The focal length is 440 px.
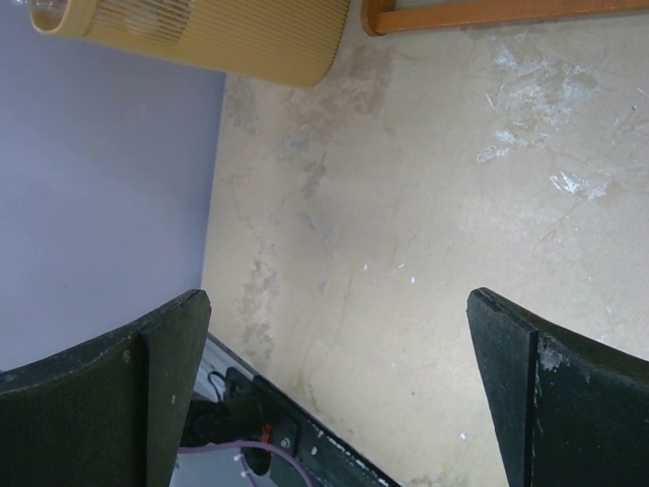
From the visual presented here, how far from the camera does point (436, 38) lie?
455 mm

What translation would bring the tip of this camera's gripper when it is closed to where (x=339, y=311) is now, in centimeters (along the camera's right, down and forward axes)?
(1.5, 7.0, 41.3)

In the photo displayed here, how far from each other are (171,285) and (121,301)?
93 mm

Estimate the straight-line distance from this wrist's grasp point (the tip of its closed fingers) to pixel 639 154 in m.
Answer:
0.299

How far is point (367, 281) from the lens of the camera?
1.725ft

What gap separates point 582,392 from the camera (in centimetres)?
7.7

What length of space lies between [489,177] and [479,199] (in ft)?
0.075

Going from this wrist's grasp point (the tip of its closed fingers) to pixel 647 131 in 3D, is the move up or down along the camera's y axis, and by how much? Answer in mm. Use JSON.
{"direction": "up", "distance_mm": 101}

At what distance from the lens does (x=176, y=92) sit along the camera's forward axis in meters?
0.770

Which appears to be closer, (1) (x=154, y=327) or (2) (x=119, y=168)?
(1) (x=154, y=327)

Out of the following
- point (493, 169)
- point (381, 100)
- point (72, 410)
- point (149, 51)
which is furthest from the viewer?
point (381, 100)

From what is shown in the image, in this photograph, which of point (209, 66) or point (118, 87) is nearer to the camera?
point (209, 66)

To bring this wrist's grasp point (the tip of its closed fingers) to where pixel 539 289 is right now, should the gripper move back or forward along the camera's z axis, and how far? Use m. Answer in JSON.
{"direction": "forward", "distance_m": 0.223}

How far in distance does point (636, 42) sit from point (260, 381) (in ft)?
2.036

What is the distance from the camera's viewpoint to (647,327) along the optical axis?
312 millimetres

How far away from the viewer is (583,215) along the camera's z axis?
0.347 m

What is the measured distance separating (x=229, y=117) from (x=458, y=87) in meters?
0.457

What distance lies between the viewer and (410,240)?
0.478 m

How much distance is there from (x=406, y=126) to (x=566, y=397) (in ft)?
1.427

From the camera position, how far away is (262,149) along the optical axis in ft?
2.294

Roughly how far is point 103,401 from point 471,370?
1.302ft

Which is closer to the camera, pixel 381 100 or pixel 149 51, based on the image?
pixel 149 51

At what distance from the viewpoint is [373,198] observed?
51.9 cm

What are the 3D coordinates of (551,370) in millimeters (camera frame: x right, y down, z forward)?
(47, 27, 89)

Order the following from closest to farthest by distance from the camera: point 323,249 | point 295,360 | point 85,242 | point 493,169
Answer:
1. point 493,169
2. point 323,249
3. point 295,360
4. point 85,242

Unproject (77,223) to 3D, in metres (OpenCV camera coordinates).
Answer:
(-0.399, -0.032, 0.719)

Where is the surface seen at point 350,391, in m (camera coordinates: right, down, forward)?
(0.033, 0.185, 0.546)
